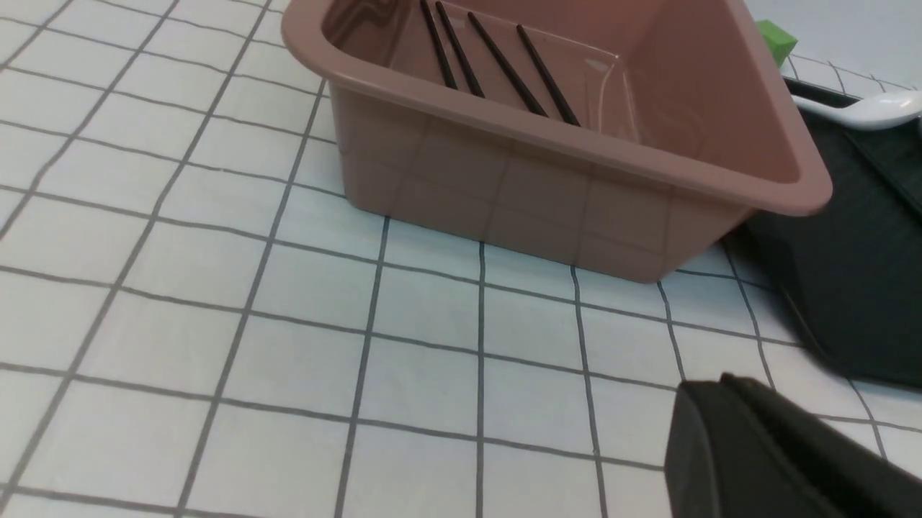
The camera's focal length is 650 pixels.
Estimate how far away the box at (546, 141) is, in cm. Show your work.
True span ≈ 20.3 cm
Edges: (337, 141), (812, 141)
Span in pixels = 812 - 337 = 475 px
Depth = focal length · true span / span in pixels = 650 · 20.3 / 475 = 27.8 cm
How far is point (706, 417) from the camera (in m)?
0.100
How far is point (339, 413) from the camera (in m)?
0.233
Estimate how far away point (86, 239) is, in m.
0.255
